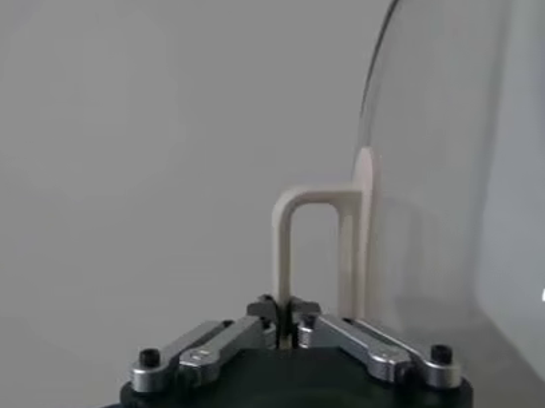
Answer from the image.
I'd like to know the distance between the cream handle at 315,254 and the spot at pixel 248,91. 23.7 cm
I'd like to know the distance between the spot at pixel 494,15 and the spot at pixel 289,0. 24.6 cm
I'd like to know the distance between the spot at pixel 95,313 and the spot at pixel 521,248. 56.6 cm
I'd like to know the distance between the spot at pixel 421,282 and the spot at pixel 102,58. 51.8 cm
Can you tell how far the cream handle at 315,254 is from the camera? 61.1 cm
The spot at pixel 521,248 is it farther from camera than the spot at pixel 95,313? No
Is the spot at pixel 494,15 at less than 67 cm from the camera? Yes
